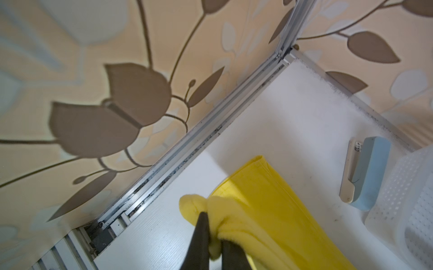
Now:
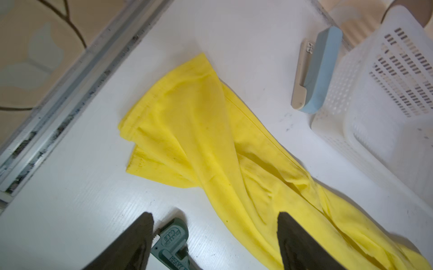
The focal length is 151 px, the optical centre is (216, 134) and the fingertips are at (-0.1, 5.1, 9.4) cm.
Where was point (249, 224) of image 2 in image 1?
out of view
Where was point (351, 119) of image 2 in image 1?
[404, 228]
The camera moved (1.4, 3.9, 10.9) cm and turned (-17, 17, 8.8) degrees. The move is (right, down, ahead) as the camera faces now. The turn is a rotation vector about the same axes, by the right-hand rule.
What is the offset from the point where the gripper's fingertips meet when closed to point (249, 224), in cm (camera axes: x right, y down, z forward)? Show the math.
In image 1: out of view, so can't triangulate
Depth ≈ 26.7 cm
Right of the camera ≈ 5.8 cm
Down from the camera ≈ 14.9 cm
From the fingertips = (right, down, depth) − fingertips = (5.8, 14.9, 26.7) − (-0.1, 5.1, 9.4) = (5.9, 9.8, 17.3) cm
If I closed now, would that point be between the fingertips? no
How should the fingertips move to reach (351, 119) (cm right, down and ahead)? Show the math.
In image 1: (404, 228)
Lens distortion: small
With the camera's turn undone = (404, 228) rotated by (17, -17, -8.8) degrees = (314, 143)
Shift in x = 314 − 351 = -37 px
Pixels from centre = 314 − 216 = 98 px
Depth = (focal length × move right − pixels from centre × move ahead) / shift = (151 × 1.4 − 98 × 10.9) / (-37) = (211.4 − 1068.2) / (-37) = -856.8 / (-37) = 23.2 cm
Right of the camera = (x − centre x) × depth / focal length = (351 − 216) × 23.2 / 151 = 20.7 cm
Down from the camera = (y − centre y) × depth / focal length = (119 − 134) × 23.2 / 151 = -2.3 cm
From the fingertips = (right, down, depth) − fingertips = (20.7, -2.3, 23.2) − (-0.1, 5.1, 9.4) = (20.8, -7.4, 13.8) cm
If I closed now, would that point be between the fingertips? no
